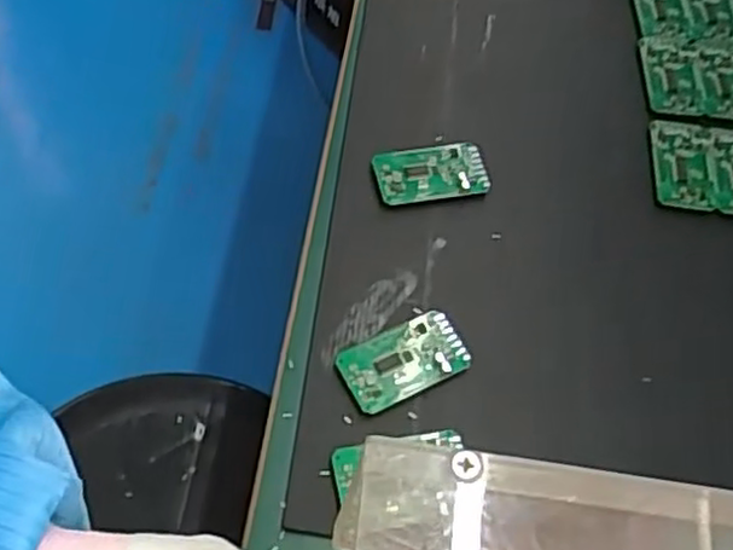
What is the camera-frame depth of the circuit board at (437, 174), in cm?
55.1
